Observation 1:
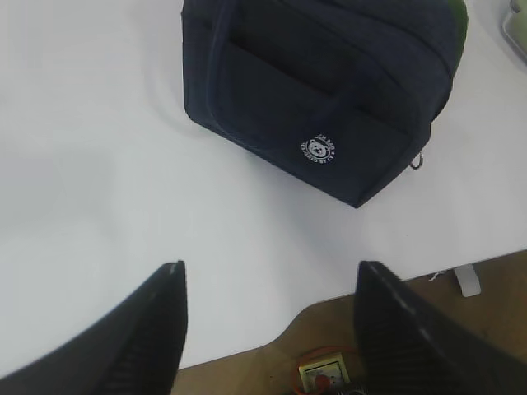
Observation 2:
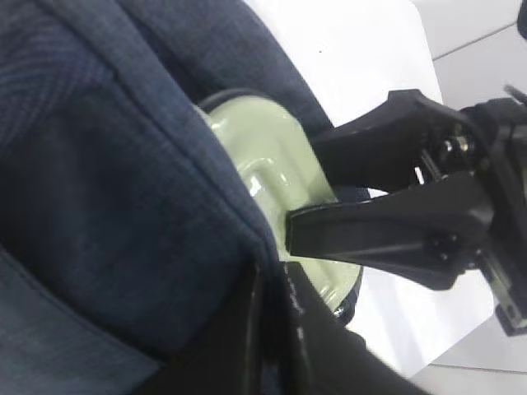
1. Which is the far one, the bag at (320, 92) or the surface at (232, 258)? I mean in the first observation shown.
surface at (232, 258)
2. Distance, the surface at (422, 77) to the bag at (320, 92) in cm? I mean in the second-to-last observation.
8.0
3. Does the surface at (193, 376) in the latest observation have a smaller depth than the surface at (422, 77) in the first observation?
Yes.
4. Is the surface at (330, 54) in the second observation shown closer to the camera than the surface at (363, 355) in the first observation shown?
No.
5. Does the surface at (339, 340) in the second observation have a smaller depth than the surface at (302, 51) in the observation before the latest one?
Yes.
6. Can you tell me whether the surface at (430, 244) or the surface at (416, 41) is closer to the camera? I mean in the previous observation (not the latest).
surface at (416, 41)
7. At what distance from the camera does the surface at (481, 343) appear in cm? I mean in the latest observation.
102.4
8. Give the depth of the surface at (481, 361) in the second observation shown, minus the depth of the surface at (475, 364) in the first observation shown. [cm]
97.2
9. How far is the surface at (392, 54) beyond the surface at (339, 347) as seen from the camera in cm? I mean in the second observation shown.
52.8
